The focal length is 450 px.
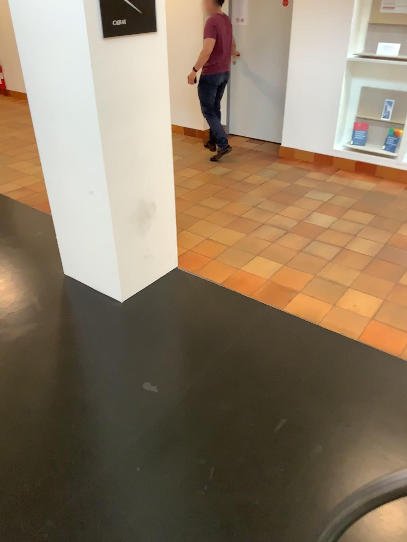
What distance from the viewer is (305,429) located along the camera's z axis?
2.16 metres

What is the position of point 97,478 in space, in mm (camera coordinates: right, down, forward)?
(-454, 924, 1946)

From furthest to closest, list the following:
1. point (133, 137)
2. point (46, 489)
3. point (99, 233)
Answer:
point (99, 233) > point (133, 137) > point (46, 489)

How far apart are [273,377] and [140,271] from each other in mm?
1175

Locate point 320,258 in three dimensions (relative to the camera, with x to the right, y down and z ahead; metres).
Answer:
(0.92, -0.05, 3.52)

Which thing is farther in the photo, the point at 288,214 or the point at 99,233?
the point at 288,214

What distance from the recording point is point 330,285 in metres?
3.19

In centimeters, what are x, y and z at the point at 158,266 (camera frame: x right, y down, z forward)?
(-32, 1, 328)

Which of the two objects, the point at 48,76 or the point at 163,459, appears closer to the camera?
the point at 163,459

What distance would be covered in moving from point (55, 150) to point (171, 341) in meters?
1.36

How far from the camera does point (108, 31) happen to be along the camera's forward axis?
227cm

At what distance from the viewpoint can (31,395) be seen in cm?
234

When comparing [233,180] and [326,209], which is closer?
[326,209]

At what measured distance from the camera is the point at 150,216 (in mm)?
3000

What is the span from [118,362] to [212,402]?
60 centimetres

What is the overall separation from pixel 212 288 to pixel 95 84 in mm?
1525

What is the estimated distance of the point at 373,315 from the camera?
2891 mm

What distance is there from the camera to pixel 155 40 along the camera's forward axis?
2.54 m

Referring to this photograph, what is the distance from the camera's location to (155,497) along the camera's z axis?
1.87 meters

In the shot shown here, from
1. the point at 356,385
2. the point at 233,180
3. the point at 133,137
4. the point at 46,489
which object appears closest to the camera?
the point at 46,489

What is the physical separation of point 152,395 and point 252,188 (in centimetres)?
292

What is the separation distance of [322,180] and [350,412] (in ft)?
10.6

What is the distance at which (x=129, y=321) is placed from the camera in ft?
9.44
